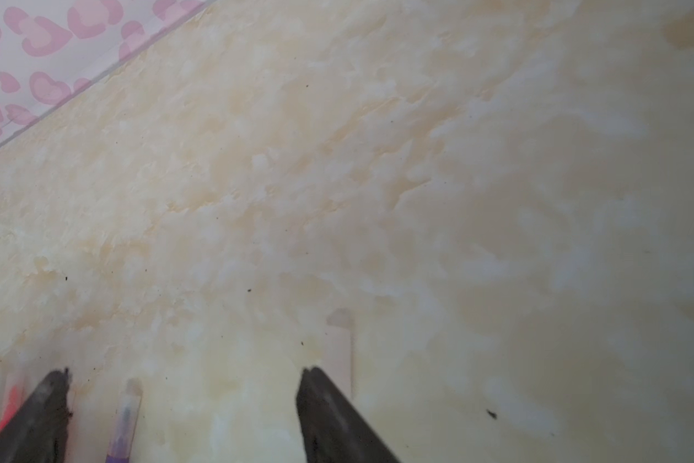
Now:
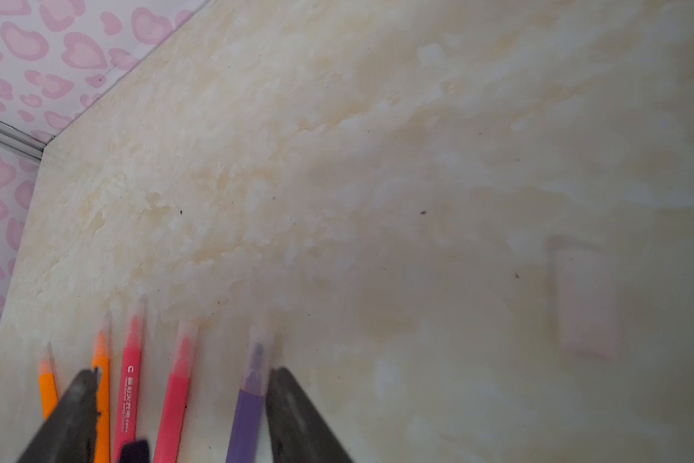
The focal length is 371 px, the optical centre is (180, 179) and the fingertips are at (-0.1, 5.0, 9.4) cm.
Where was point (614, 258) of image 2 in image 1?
[353, 332]
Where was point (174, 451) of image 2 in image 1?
out of view
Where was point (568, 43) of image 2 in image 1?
[337, 170]
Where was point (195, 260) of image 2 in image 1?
[76, 327]
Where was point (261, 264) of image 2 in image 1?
[132, 332]
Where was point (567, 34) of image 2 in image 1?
[337, 163]
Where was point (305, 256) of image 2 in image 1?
[167, 325]
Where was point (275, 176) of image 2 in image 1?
[148, 250]
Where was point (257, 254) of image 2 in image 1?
[129, 322]
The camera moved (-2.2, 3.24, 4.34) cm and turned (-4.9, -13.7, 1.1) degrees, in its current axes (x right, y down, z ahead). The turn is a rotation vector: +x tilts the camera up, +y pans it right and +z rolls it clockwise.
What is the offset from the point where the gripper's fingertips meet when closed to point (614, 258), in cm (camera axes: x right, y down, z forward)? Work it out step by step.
Same point in image 1: (353, 332)
Lens distortion: small
Without the rotation = (353, 332) rotated by (4.9, 13.7, -1.1) degrees = (472, 312)
Disparity in x = 472 − 614 = -142 px
Pixels from centre = 472 − 180 = 292 px
Depth = (focal length × move right − pixels from centre × move ahead) ÷ disparity = (371 × (-2.2) − 292 × 4.34) ÷ (-142) = (-816.2 − 1267.28) ÷ (-142) = -2083.48 ÷ (-142) = 14.7 cm
Right of the camera ≈ 17.3 cm
Down from the camera ≈ 2.9 cm
From the fingertips = (right, down, depth) − fingertips = (17.3, 2.9, 14.7) − (-0.1, 5.0, 9.4) = (17.4, -2.1, 5.3) cm
Would the fingertips close on that exact spot? no
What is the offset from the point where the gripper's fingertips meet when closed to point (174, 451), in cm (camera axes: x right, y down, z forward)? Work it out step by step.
Same point in image 1: out of view, so can't triangulate
Depth by eye ≈ 25.6 cm
Right of the camera ≈ -0.4 cm
Down from the camera ≈ 17.6 cm
From the fingertips = (right, down, depth) − fingertips = (-0.4, 17.6, 25.6) − (-0.1, 5.0, 9.4) = (-0.3, 12.6, 16.2) cm
Would the fingertips close on that exact spot? no
